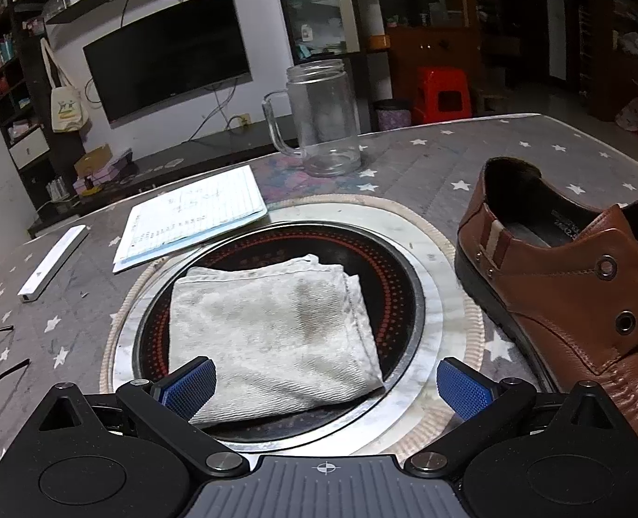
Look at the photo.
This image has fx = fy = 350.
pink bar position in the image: not in frame
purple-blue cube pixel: not in the image
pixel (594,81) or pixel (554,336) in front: pixel (554,336)
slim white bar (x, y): (52,262)
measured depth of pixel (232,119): 208.6 cm
